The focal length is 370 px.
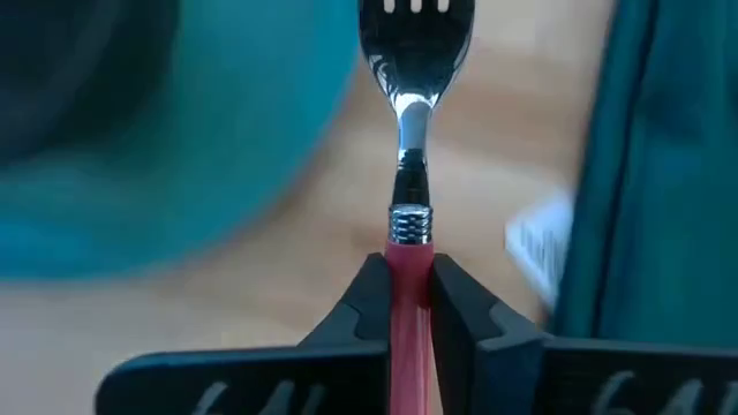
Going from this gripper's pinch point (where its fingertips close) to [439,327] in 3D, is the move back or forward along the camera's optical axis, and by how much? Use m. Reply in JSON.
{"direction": "back", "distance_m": 0.022}

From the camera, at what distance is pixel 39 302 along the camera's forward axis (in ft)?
0.617

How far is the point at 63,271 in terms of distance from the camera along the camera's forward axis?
167mm

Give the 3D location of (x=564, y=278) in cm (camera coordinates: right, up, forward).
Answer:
(9.0, -3.4, 17.9)

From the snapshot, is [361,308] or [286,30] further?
[286,30]

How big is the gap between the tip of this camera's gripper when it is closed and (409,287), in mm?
14

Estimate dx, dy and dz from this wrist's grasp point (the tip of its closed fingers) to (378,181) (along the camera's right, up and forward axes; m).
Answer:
(-0.009, 0.031, 0.075)

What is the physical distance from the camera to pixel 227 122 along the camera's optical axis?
18.0cm

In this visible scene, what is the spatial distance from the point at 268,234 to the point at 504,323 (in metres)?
0.141

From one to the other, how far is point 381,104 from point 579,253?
0.387 ft

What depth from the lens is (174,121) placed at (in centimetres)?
18.2

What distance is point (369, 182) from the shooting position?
184 millimetres

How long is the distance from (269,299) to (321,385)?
0.160m

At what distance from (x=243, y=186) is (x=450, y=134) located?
10.1cm

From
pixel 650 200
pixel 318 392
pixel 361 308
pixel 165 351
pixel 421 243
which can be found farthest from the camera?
pixel 165 351

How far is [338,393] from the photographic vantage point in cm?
3.7

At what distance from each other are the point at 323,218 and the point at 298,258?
24 mm

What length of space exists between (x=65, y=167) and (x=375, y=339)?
19.8cm

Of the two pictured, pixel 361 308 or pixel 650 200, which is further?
pixel 650 200

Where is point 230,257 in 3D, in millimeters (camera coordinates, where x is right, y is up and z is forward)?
(-72, -25, 186)

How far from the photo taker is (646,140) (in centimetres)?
16.8

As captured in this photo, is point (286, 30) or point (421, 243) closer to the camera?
point (421, 243)

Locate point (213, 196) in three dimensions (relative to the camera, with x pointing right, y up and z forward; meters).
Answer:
(-0.075, 0.005, 0.174)

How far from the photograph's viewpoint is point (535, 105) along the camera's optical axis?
0.182 meters

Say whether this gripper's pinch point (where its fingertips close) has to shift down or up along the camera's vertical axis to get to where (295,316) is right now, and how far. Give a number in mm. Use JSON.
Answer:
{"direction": "down", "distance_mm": 35}

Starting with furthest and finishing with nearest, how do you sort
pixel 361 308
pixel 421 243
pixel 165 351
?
pixel 165 351 → pixel 421 243 → pixel 361 308

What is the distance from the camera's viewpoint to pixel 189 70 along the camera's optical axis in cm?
18.1
